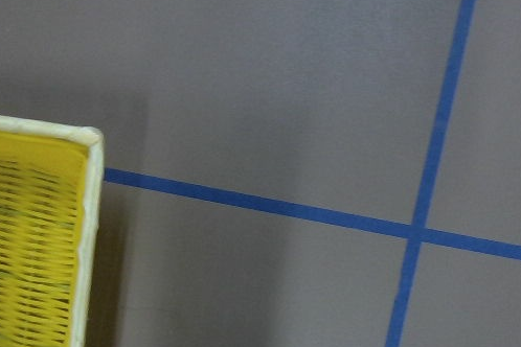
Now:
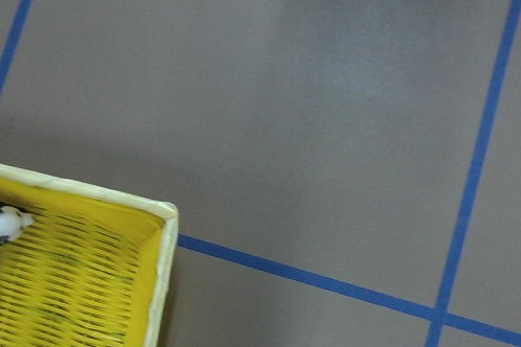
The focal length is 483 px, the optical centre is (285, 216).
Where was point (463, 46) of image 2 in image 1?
out of view
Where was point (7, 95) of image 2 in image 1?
out of view
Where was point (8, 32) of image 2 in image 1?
out of view
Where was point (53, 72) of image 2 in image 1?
out of view
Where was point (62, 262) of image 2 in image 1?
out of view
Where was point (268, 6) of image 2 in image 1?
out of view
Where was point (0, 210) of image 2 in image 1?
out of view
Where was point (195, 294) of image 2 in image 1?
[144, 236]
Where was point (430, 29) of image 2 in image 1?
out of view
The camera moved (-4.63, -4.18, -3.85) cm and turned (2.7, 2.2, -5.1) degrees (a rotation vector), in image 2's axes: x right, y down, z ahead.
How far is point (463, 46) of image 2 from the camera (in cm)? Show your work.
In image 1: out of view, so can't triangulate
Estimated depth ≈ 40.5 cm
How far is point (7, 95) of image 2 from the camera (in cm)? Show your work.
In image 1: out of view, so can't triangulate
Estimated depth ≈ 40.9 cm
